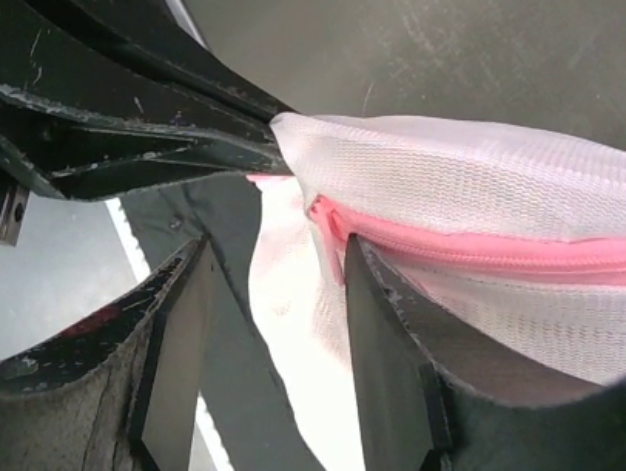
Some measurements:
Does aligning the hand with the pink zipper at (540, 254) involve moving right? Reply YES or NO.
YES
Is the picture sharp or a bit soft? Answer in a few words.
A bit soft
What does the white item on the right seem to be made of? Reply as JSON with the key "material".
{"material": "mesh fabric"}
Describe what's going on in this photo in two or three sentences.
Black gripper parts reach in from the left and bottom, close to a white item with a pink zipper. One corner of the item meets the tip of the upper black part. Behind it are dark and light grey surfaces with a thin white strip running between them.
